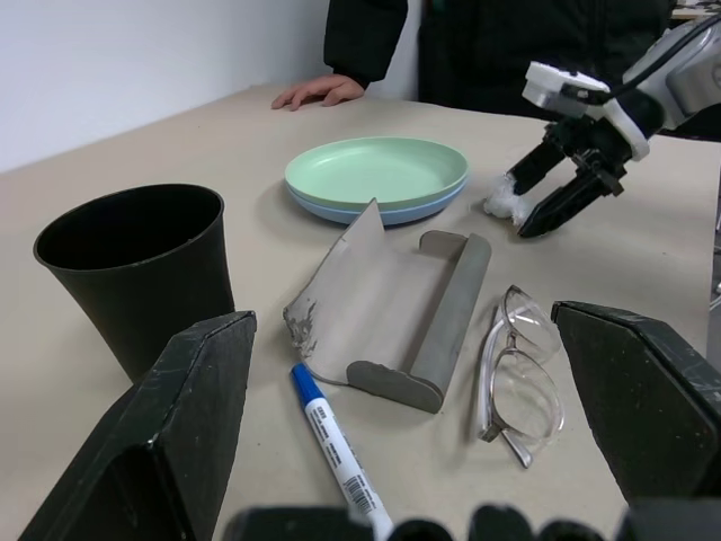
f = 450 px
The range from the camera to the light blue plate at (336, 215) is 41.1 centimetres.
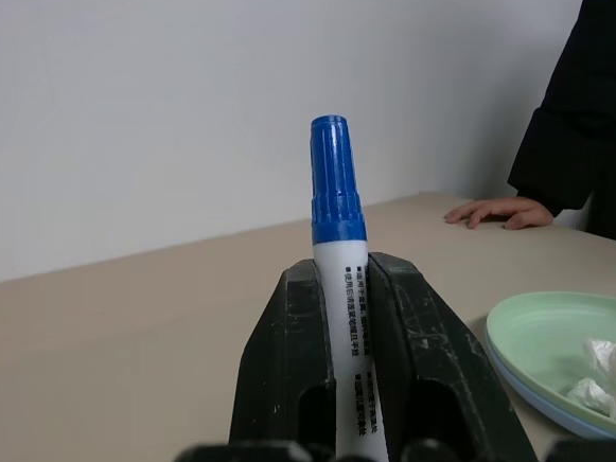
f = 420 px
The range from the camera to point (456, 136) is 86.8 centimetres.
